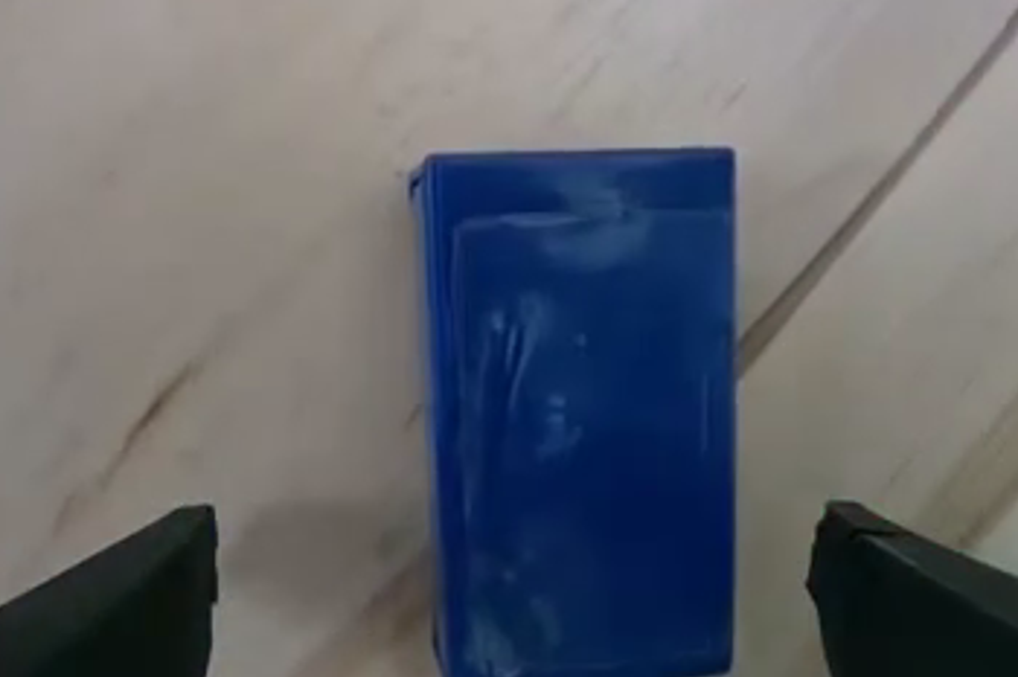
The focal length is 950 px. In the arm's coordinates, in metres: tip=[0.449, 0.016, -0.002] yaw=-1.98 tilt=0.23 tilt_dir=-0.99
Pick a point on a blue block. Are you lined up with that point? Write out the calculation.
Blue block: pixel (577, 239)
Going straight down, the gripper lands at: (520, 542)
Error right in the picture ≈ 0.005 m
Error up in the picture ≈ 0.035 m
Picture right, in the arm's axes = (cos(yaw), sin(yaw)) = (cos(-1.98), sin(-1.98)) = (-0.398, -0.917)
Picture up, in the arm's axes = (-sin(yaw), cos(yaw)) = (0.917, -0.398)
Move = error right · picture right + error up · picture up = 0.005 · (-0.398, -0.917) + 0.035 · (0.917, -0.398) = (0.030, -0.019) m
Goal = tip + move = (0.449, 0.016) + (0.030, -0.019) = (0.479, -0.003) m
Length of the move = √(0.030² + (-0.019)²) = 0.036 m
Lined up (within 0.02 m)? 0.036 ≥ 0.02, so no
